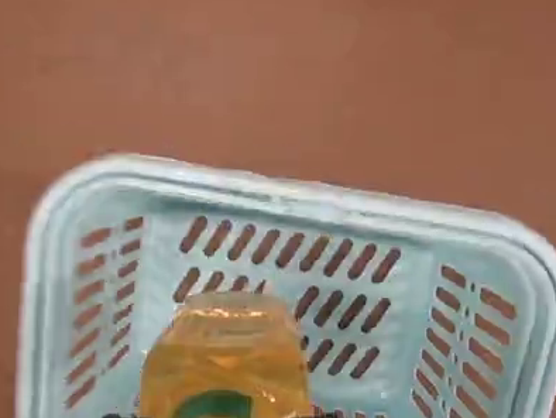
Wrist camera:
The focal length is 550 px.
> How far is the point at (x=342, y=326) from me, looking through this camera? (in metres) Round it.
0.50 metres
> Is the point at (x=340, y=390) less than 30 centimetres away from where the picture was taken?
no
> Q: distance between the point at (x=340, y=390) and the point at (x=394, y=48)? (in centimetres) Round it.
31 centimetres
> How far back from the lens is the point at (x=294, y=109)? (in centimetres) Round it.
48 centimetres
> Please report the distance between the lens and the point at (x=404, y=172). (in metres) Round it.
0.49 metres
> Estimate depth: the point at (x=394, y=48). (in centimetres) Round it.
48 centimetres
